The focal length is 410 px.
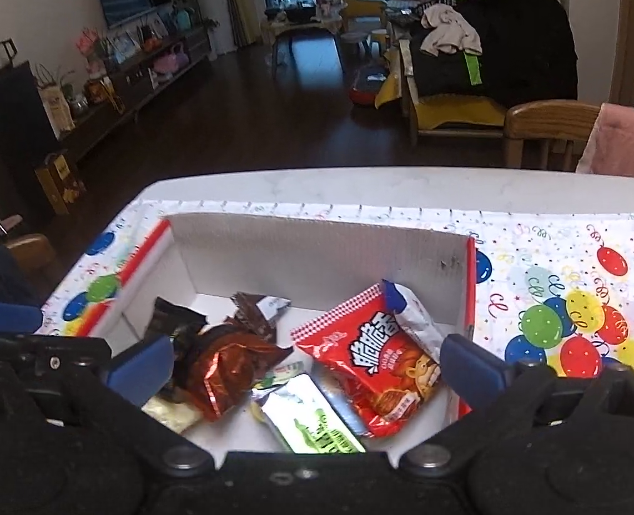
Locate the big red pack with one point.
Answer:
(382,363)

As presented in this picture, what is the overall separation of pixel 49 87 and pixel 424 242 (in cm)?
267.4

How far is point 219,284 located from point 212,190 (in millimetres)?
231

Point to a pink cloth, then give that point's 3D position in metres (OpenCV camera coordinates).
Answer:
(619,140), at (0.589, -0.219, 0.620)

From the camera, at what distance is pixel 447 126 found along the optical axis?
1933 mm

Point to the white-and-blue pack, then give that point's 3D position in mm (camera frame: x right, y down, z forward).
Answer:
[413,316], at (72, 44, 299)

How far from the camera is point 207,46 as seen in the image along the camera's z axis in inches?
153.81

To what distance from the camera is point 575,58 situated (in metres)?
1.504

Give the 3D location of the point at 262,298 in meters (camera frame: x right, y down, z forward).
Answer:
(-0.050, 0.038, 0.378)

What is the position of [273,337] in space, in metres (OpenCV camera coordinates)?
(-0.040, 0.073, 0.374)

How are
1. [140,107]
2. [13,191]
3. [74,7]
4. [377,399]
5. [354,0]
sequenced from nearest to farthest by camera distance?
[377,399]
[13,191]
[74,7]
[140,107]
[354,0]

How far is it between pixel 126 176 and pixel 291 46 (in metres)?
2.595

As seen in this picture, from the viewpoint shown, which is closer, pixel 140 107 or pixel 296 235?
pixel 296 235

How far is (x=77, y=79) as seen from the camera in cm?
251.8

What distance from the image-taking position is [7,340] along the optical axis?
129mm

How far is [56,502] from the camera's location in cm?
4.0

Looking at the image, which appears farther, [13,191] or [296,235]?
[13,191]

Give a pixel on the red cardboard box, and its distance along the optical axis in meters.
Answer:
[317, 245], 0.356 meters

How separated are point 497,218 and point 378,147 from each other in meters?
1.738

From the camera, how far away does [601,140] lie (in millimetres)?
647

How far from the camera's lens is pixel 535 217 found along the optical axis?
465 mm
